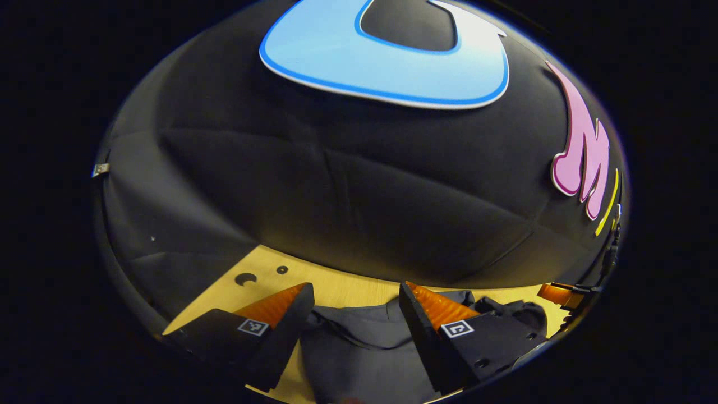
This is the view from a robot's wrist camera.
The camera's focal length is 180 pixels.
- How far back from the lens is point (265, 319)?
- 73 mm
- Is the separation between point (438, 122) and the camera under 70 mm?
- no
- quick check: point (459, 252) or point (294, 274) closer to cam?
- point (459, 252)
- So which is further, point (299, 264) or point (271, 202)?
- point (299, 264)
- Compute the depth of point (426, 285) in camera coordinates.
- 330 mm
